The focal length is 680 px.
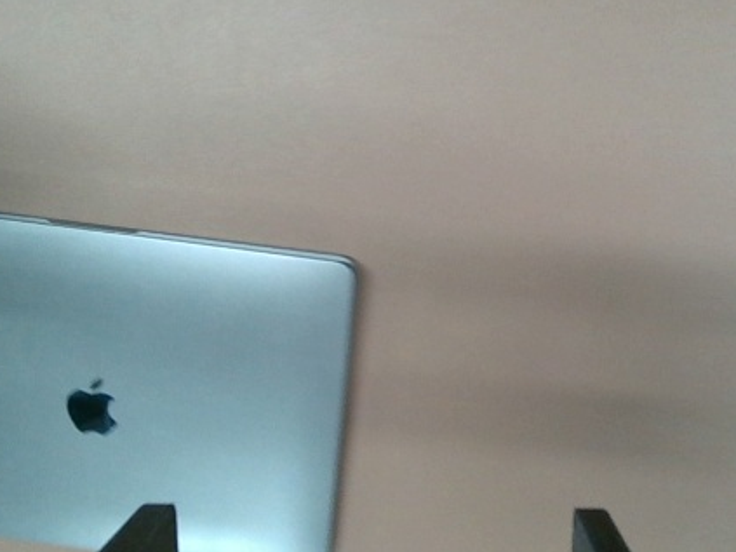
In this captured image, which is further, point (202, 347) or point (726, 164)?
point (202, 347)

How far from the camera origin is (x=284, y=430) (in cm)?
41.2

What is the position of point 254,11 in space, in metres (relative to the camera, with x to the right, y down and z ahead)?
(-0.060, -0.143, 0.369)

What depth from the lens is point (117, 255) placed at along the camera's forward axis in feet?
1.309

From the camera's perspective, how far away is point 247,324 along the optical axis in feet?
1.310

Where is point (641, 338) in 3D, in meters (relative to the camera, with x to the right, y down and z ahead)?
(0.161, 0.037, 0.383)

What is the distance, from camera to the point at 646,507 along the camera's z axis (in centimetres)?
40.6

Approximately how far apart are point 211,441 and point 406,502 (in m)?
0.126

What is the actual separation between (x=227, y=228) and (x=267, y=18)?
119 mm

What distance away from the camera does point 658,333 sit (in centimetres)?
38.1

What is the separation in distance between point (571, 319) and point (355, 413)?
142mm

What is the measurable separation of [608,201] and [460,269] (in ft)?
0.301

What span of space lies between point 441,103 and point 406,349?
14.3 centimetres

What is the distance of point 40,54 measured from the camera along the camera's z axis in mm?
388

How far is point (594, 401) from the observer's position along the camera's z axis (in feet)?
1.295

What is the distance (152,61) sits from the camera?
15.00 inches

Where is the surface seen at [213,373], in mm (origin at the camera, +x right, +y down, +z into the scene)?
(-91, 58, 408)

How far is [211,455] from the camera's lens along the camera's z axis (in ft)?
1.381

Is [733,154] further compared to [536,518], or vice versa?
[536,518]

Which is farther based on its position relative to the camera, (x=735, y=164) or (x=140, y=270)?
(x=140, y=270)

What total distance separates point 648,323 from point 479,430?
120 mm
